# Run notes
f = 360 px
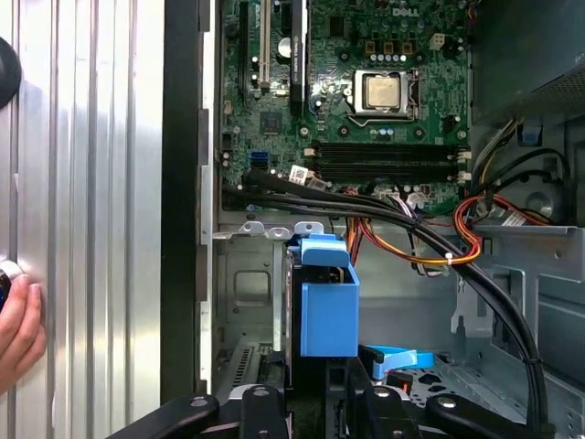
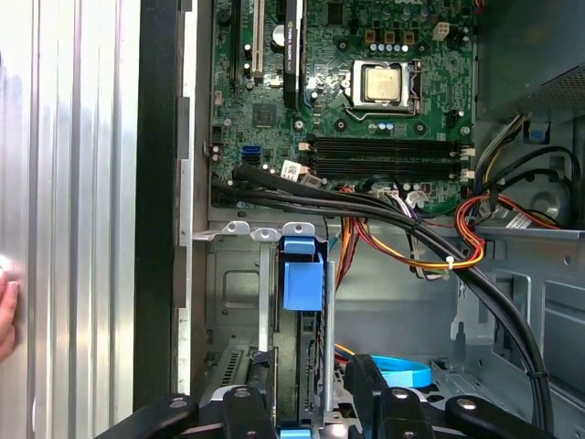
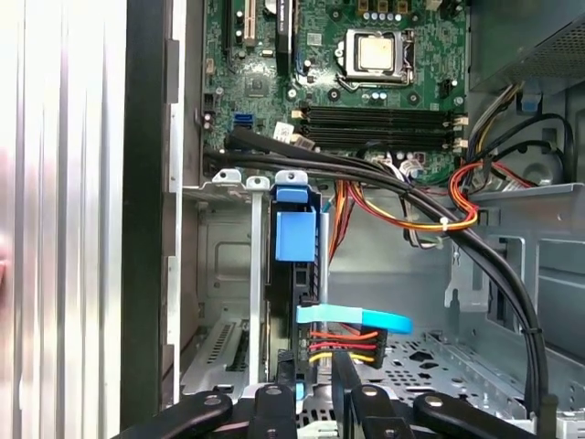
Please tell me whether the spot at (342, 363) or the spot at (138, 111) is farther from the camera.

the spot at (138, 111)

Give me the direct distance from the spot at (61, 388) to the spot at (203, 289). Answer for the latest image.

16.7 cm

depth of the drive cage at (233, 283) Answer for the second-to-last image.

34.8 cm

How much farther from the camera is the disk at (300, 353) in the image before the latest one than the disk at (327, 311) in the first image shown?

7.9 cm

